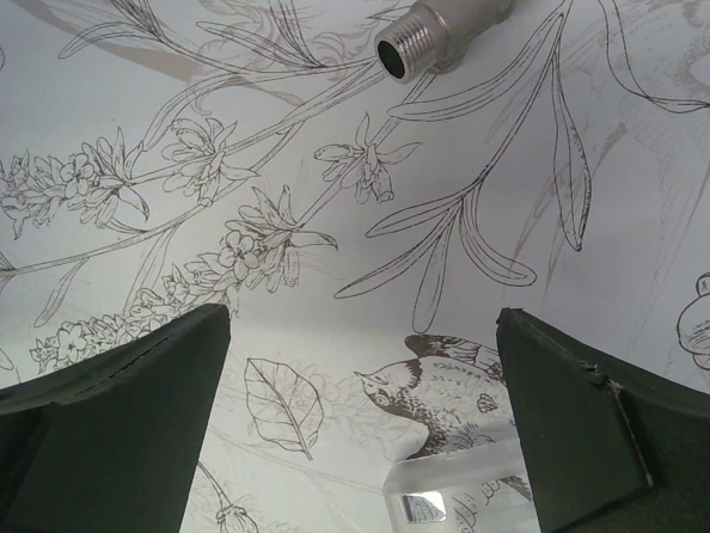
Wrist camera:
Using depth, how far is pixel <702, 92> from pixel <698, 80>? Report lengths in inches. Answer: 0.2 inches
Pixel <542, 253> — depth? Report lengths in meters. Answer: 0.181 meters
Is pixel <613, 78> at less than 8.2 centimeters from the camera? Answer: no
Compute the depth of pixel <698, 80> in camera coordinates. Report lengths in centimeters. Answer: 17.0 centimeters
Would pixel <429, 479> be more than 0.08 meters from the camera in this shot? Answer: yes
